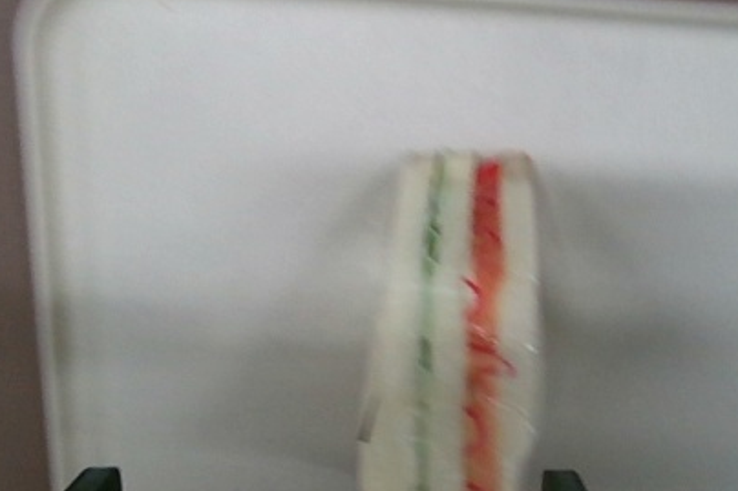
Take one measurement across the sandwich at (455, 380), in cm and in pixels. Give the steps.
Actual size: about 5.7 cm
Edges: (366, 368), (542, 393)
Apparent size = sqrt((542 - 366)^2 + (393 - 368)^2) = 178 px
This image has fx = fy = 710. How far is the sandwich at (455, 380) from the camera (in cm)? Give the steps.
Depth = focal length * actual size / apparent size = 710 * 5.7 / 178 = 22.7 cm
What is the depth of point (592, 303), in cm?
28.4
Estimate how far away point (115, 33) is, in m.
0.266
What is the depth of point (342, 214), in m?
0.281
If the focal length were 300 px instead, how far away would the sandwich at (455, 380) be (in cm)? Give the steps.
Depth = focal length * actual size / apparent size = 300 * 5.7 / 178 = 9.6 cm
